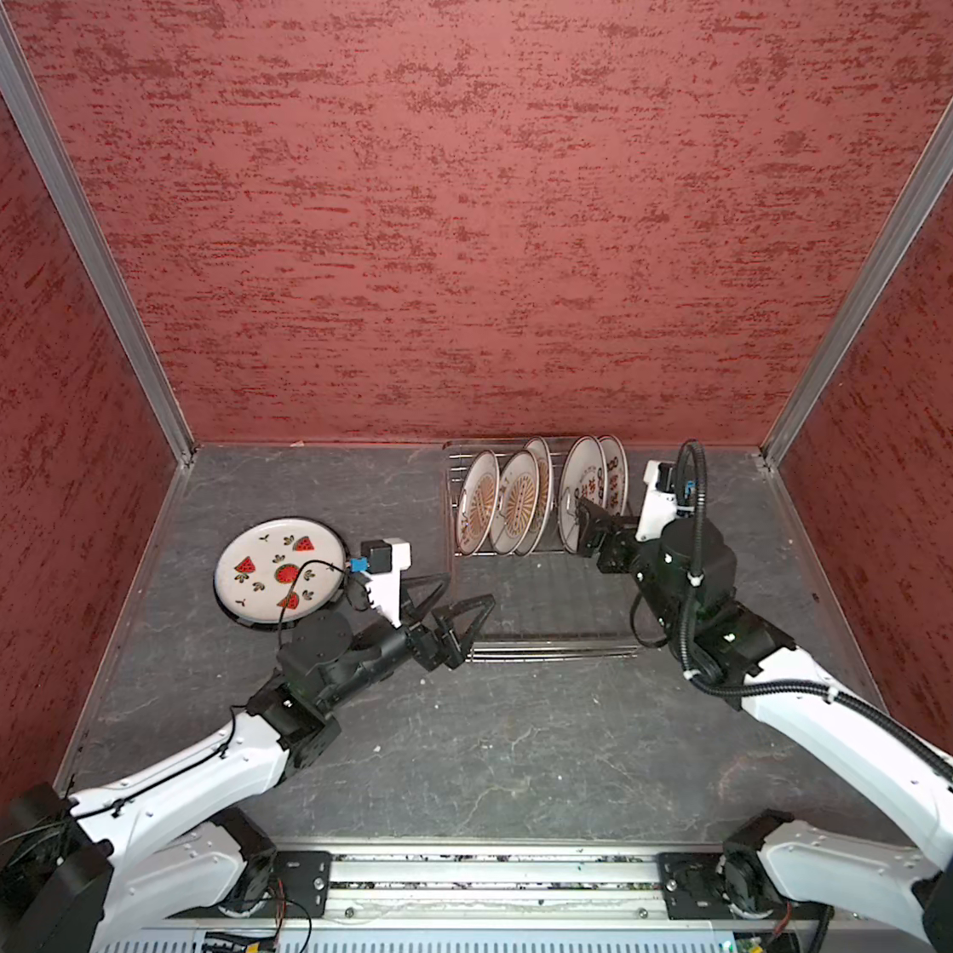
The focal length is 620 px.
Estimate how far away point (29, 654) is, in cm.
81.9
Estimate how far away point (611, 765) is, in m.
0.856
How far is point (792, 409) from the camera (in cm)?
118.6
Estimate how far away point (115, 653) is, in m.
1.005
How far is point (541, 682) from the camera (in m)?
0.932
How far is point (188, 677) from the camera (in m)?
0.934
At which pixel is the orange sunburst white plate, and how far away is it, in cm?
(476, 508), 109.0 cm
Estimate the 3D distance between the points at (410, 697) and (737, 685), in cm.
49.1
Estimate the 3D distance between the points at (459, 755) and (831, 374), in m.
0.931
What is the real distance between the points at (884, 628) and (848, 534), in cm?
17.5
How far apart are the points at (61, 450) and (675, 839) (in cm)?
99.5
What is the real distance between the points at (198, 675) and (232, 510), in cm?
32.7
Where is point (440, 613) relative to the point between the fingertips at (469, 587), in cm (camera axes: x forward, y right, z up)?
-9.4, -3.3, -1.5
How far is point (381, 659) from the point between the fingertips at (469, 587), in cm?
13.9
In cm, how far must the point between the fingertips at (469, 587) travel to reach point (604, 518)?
17.6
